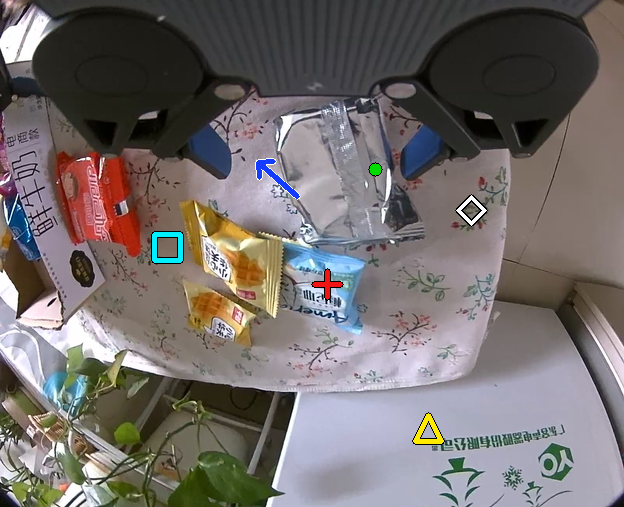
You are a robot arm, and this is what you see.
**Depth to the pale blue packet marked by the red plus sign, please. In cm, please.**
17.6 centimeters

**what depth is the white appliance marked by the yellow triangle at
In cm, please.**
25.7 centimeters

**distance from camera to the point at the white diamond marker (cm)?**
17.3 centimeters

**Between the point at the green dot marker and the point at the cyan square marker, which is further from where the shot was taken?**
The point at the cyan square marker

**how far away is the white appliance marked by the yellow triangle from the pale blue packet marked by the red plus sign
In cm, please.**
23.0 centimeters

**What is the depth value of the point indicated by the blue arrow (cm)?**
18.0 centimeters

